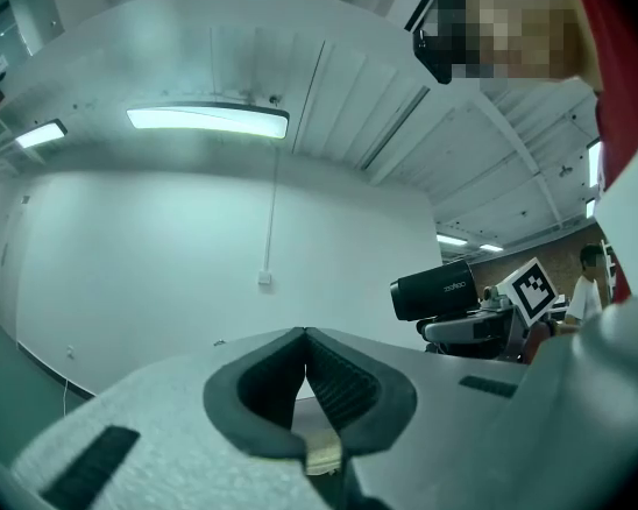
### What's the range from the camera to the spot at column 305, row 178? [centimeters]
The camera is 162.8 cm from the spot at column 305, row 178.

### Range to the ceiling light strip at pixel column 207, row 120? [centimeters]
85.2 cm, roughly.

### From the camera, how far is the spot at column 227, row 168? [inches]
About 55.5 in.

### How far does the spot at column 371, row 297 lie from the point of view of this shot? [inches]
It's 60.1 in away.

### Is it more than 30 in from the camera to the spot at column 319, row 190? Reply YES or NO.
YES

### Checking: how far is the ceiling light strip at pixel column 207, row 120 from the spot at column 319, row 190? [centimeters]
roughly 112.0 cm

